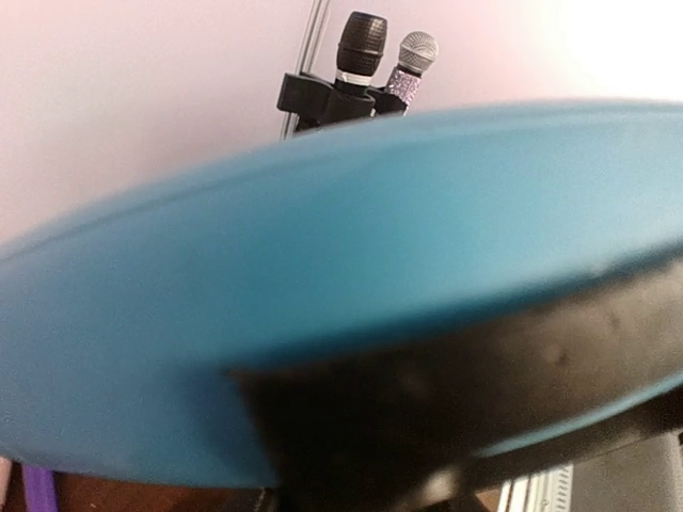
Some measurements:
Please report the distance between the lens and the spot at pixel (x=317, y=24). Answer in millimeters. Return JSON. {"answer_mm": 740}
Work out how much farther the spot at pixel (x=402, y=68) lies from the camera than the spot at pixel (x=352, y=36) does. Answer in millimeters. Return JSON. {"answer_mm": 122}
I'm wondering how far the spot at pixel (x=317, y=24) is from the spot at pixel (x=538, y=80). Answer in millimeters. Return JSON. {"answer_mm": 534}
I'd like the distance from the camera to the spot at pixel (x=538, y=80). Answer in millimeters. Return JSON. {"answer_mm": 633}
